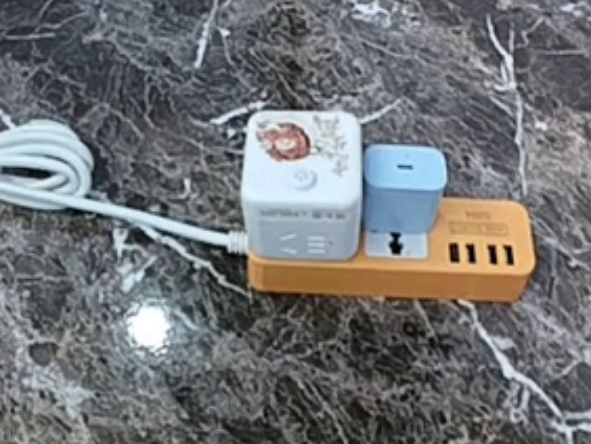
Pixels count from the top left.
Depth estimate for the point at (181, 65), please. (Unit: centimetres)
About 50.1 centimetres from the camera.
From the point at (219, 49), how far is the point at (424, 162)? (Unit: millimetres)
About 213 millimetres apart.
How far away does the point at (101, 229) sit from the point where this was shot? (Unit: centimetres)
It's roughly 42.4 centimetres from the lens.
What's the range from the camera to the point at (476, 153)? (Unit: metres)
Close to 0.461 metres.
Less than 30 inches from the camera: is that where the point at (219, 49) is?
Yes.
